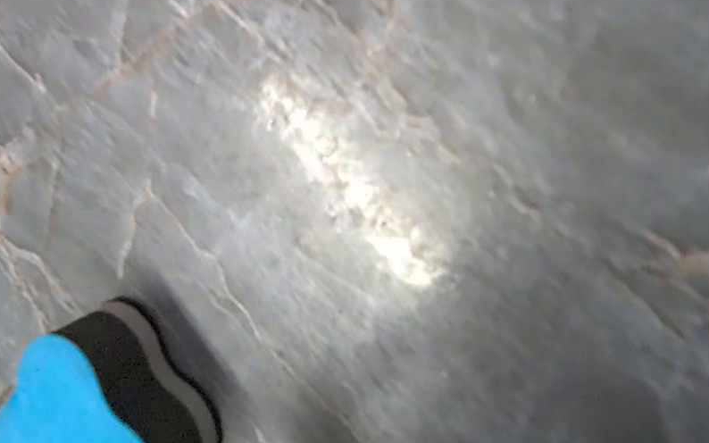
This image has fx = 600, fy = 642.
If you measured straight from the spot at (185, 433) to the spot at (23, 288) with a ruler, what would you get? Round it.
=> 2 inches
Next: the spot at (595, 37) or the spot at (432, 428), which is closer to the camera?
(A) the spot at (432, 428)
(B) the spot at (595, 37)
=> (B) the spot at (595, 37)
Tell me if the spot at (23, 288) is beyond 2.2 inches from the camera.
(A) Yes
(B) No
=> (A) Yes
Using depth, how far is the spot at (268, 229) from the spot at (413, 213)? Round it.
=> 1 inch
